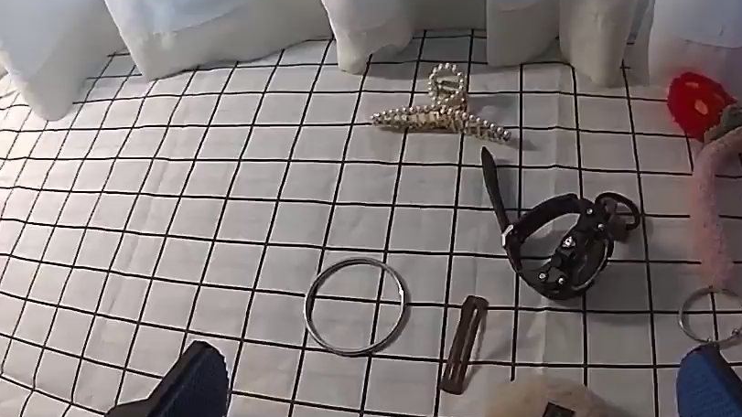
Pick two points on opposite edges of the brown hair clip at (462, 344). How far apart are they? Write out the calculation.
True size: about 6.8 cm
Opposite edges: (448, 393), (477, 295)
Size in pixels = sqrt((477 - 448)^2 + (393 - 295)^2) = 102 px
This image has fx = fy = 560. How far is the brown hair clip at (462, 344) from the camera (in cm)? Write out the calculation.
Distance from the camera = focal length * true size / size in pixels = 560 * 6.8 / 102 = 37.3 cm
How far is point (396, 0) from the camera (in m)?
0.45
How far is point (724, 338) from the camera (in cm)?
34.1
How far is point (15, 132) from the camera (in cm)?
50.9
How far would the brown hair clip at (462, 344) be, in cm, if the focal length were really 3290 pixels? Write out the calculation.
Distance from the camera = focal length * true size / size in pixels = 3290 * 6.8 / 102 = 219.3 cm
